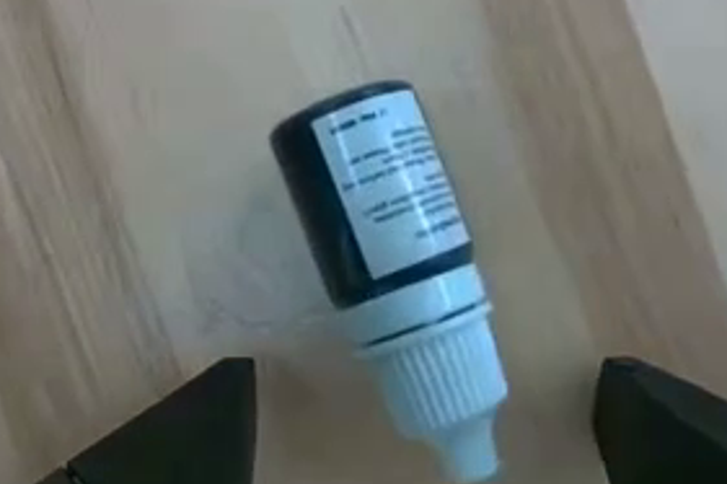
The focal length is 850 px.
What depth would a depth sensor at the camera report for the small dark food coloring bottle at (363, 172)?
The camera is 0.096 m from the small dark food coloring bottle at (363, 172).
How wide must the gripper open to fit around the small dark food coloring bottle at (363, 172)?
My estimate is 0.016 m.
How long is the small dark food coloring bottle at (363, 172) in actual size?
Approximately 0.048 m.
